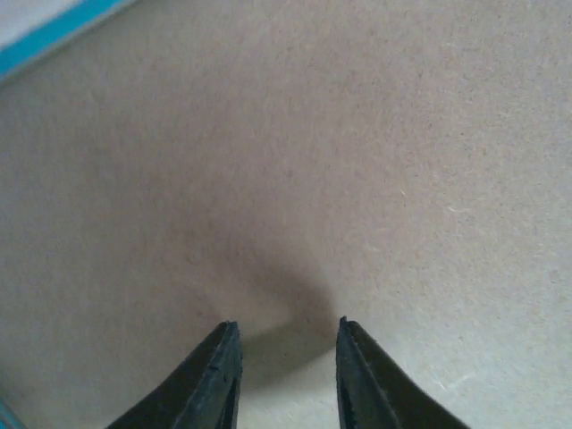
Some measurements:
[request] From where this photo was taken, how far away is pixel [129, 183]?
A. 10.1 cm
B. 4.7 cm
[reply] A
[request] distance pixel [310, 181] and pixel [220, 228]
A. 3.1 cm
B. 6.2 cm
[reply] A
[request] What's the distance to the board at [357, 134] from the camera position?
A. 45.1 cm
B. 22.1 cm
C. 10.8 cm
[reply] C
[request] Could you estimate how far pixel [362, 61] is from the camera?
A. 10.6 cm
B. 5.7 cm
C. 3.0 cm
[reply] A
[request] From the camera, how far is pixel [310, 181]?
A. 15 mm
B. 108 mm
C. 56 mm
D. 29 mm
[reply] B
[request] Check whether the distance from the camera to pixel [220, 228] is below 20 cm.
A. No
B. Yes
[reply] B
